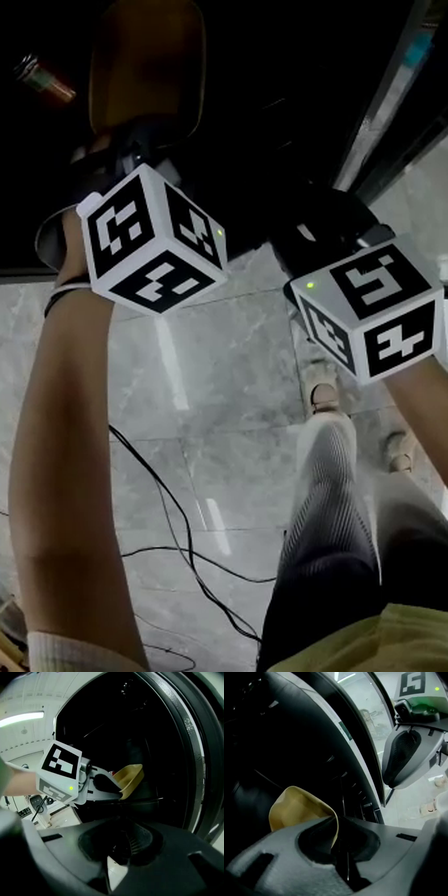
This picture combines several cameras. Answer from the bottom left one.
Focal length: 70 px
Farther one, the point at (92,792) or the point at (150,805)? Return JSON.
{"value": "point at (150,805)"}

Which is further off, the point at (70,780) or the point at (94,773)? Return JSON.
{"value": "point at (94,773)"}

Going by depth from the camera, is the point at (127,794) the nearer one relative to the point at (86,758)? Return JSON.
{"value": false}

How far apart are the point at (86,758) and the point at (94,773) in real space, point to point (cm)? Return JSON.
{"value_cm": 4.2}

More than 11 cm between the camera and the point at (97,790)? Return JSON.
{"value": true}

